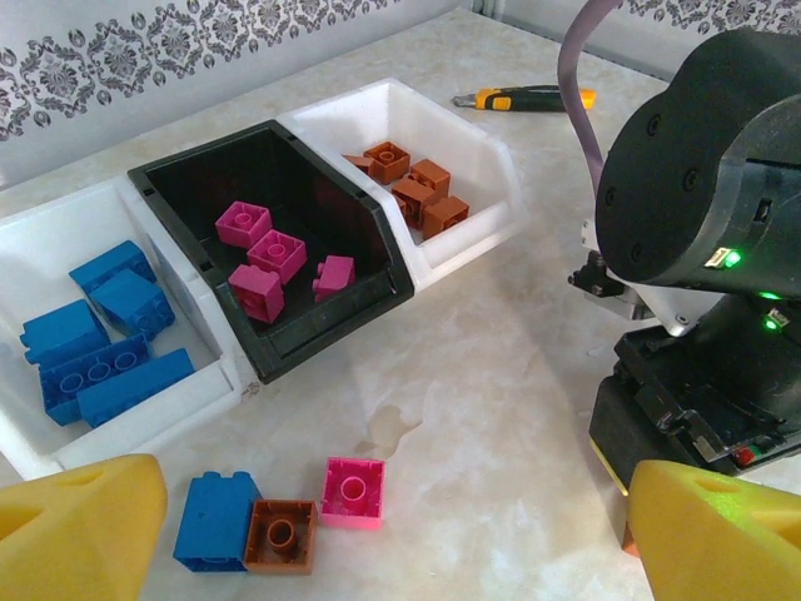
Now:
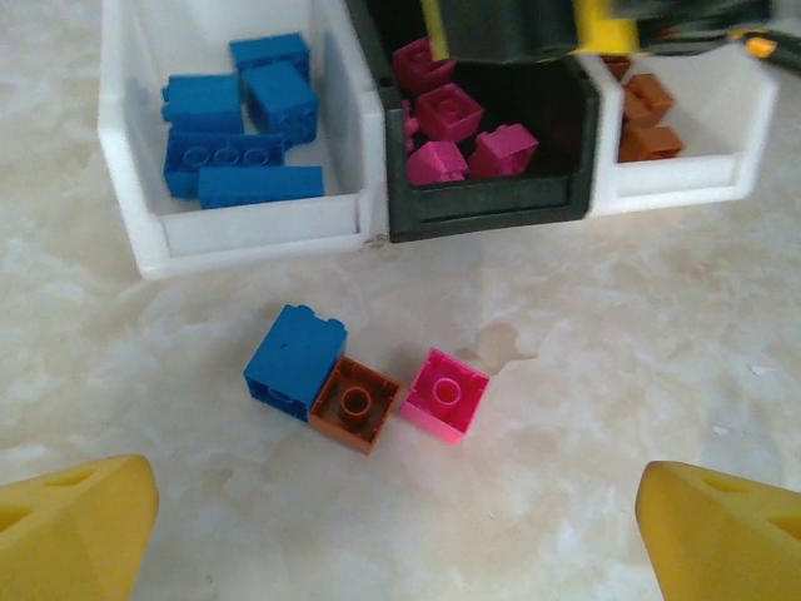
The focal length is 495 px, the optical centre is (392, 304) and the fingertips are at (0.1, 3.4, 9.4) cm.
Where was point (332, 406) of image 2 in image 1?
[266, 545]
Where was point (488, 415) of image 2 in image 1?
[400, 489]
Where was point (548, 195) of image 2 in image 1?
[377, 291]
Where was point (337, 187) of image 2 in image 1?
[207, 353]
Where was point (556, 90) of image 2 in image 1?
[348, 210]
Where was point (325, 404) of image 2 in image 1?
[258, 548]
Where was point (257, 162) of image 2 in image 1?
[127, 365]
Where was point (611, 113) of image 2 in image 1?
[393, 215]
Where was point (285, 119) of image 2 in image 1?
[141, 317]
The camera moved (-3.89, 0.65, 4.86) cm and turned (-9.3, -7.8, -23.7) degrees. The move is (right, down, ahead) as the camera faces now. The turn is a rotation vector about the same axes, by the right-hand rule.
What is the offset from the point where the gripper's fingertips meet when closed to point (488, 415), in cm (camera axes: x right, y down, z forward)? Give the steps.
In image 1: (400, 489)
Lens distortion: small
Without the rotation = (400, 489) rotated by (9.3, 7.8, 23.7) degrees = (408, 406)
Parallax in x = 408 - 488 = -80 px
Pixels from centre = 408 - 392 = 16 px
Depth = (focal length · move right - pixels from centre · move ahead) / parallax = (495 · (-3.89) - 16 · 4.86) / (-80) = (-1925.55 - 77.76) / (-80) = -2003.31 / (-80) = 25.0 cm
Right of the camera = (x - centre x) · depth / focal length = (488 - 392) · 25.0 / 495 = 4.8 cm
Down from the camera = (y - centre y) · depth / focal length = (415 - 304) · 25.0 / 495 = 5.6 cm
From the fingertips = (right, down, depth) - fingertips = (4.8, 5.6, 25.0) - (0.1, 3.4, 9.4) = (4.7, 2.2, 15.6) cm
Is that point where the fingertips would close? no
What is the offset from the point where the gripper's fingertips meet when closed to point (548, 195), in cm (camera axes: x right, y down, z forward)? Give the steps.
In image 1: (377, 291)
Lens distortion: small
Without the rotation = (377, 291) rotated by (9.3, 7.8, 23.7) degrees = (467, 220)
Parallax in x = 467 - 548 = -81 px
Pixels from centre = 467 - 392 = 75 px
Depth = (focal length · move right - pixels from centre · move ahead) / parallax = (495 · (-3.89) - 75 · 4.86) / (-81) = (-1925.55 - 364.5) / (-81) = -2290.05 / (-81) = 28.3 cm
Right of the camera = (x - centre x) · depth / focal length = (548 - 392) · 28.3 / 495 = 8.9 cm
Down from the camera = (y - centre y) · depth / focal length = (195 - 304) · 28.3 / 495 = -6.2 cm
From the fingertips = (right, down, depth) - fingertips = (8.9, -6.2, 28.3) - (0.1, 3.4, 9.4) = (8.8, -9.6, 18.9) cm
Is that point where the fingertips would close? no
